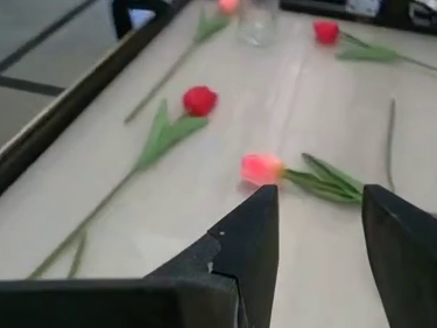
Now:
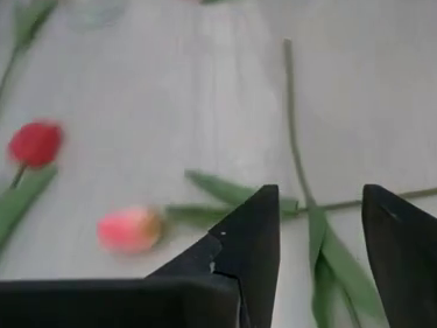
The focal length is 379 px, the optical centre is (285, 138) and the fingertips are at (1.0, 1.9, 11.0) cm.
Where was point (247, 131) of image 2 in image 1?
[352, 144]
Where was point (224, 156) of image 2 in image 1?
[332, 153]
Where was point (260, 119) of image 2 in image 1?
[363, 140]
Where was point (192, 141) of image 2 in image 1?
[310, 137]
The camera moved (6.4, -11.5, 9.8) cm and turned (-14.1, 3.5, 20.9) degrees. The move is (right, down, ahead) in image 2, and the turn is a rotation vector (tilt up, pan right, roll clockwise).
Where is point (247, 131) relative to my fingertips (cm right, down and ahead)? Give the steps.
In image 1: (352, 144)
Lens distortion: small
With the camera's turn undone = (352, 144) rotated by (14.1, -3.5, -20.9) degrees = (311, 31)
Parallax in y = 31 - 131 = -100 px
Pixels from centre = 31 - 138 = -107 px
Depth = (focal length × move down - pixels from centre × move ahead) / parallax = (379 × (-11.5) - (-107) × 9.8) / (-100) = (-4358.5 - (-1048.6)) / (-100) = -3309.9 / (-100) = 33.1 cm
Right of the camera = (x - centre x) × depth / focal length = (247 - 285) × 33.1 / 379 = -3.3 cm
Down from the camera = (y - centre y) × depth / focal length = (131 - 138) × 33.1 / 379 = -0.6 cm
Offset = (right, down, depth) - fingertips = (-3.3, -0.6, 33.1) - (1.0, 1.9, 11.0) = (-4.3, -2.5, 22.1) cm
If I closed now, would that point be between the fingertips? no
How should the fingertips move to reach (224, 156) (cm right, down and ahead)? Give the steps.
In image 1: (332, 153)
Lens distortion: small
With the camera's turn undone = (332, 153) rotated by (14.1, -3.5, -20.9) degrees = (295, 47)
Parallax in y = 47 - 156 = -109 px
Pixels from centre = 47 - 138 = -91 px
Depth = (focal length × move down - pixels from centre × move ahead) / parallax = (379 × (-11.5) - (-91) × 9.8) / (-109) = (-4358.5 - (-891.8)) / (-109) = -3466.7 / (-109) = 31.8 cm
Right of the camera = (x - centre x) × depth / focal length = (224 - 285) × 31.8 / 379 = -5.1 cm
Down from the camera = (y - centre y) × depth / focal length = (156 - 138) × 31.8 / 379 = 1.5 cm
Offset = (right, down, depth) - fingertips = (-5.1, 1.5, 31.8) - (1.0, 1.9, 11.0) = (-6.1, -0.4, 20.8) cm
If I closed now, would that point be between the fingertips? no
